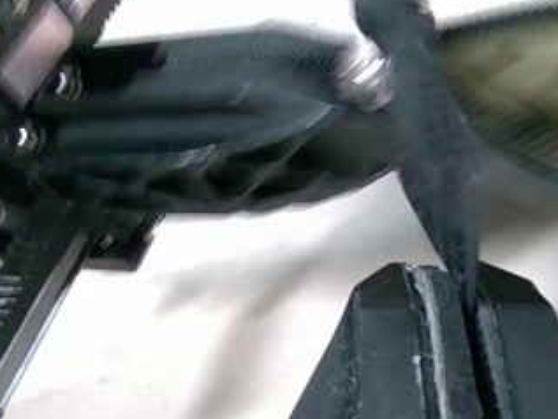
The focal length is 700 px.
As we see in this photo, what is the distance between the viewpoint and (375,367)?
68 mm

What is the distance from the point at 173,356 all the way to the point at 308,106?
4.26 inches

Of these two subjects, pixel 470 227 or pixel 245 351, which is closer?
pixel 470 227

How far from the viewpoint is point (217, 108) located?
11.1cm

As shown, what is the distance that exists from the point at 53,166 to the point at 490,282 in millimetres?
83

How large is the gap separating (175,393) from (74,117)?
3.52 inches

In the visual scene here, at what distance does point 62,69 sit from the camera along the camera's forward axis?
0.428ft

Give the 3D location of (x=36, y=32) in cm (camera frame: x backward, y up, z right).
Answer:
(-12.4, 3.0, -4.1)

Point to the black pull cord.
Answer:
[423,125]

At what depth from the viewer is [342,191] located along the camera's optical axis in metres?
0.127

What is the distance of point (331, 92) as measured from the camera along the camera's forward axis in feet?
0.343

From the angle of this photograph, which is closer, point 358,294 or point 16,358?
point 358,294

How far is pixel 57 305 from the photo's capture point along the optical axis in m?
0.142

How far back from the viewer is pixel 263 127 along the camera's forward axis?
0.108 m

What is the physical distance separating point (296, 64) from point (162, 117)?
0.024 m

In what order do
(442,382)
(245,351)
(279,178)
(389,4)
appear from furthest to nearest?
(245,351)
(279,178)
(389,4)
(442,382)

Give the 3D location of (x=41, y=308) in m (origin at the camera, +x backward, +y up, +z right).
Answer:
(-0.135, -0.018, -0.043)

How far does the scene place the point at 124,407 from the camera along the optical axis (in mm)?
191
